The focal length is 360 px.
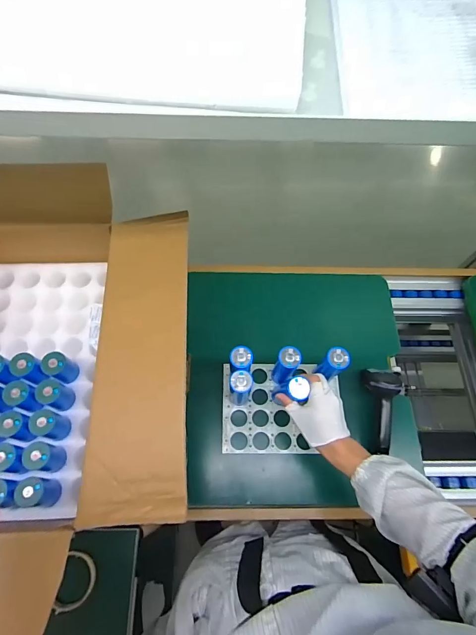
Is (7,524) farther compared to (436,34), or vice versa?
(7,524)

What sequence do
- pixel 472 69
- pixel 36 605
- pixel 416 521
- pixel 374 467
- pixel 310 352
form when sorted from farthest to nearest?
1. pixel 310 352
2. pixel 374 467
3. pixel 416 521
4. pixel 36 605
5. pixel 472 69

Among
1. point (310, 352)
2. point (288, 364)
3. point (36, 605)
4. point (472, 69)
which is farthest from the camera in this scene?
point (310, 352)

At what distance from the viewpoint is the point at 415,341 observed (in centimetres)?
126.6

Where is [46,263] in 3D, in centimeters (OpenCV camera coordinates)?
(-40.1, -11.4, 74.4)

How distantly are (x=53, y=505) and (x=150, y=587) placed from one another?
51.4 centimetres

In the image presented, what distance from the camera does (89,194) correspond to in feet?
2.379

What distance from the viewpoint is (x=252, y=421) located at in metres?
0.706

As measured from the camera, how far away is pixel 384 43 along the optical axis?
1.140ft

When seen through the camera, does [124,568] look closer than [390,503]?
No

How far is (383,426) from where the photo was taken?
679mm

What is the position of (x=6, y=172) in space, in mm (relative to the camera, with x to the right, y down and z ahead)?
(-418, -261, 643)

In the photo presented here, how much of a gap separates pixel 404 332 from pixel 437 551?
0.945 metres

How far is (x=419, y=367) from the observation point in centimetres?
134.0

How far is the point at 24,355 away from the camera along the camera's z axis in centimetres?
59.8

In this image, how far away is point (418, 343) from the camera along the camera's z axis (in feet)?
4.127

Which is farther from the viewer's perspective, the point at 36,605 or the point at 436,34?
the point at 36,605

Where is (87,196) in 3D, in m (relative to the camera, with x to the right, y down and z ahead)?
(-0.307, -0.248, 0.726)

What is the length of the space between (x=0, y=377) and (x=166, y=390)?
1.034 ft

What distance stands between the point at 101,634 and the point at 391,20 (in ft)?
3.140

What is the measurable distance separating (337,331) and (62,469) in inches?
26.50

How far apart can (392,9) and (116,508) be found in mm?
636

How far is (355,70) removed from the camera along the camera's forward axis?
339 millimetres
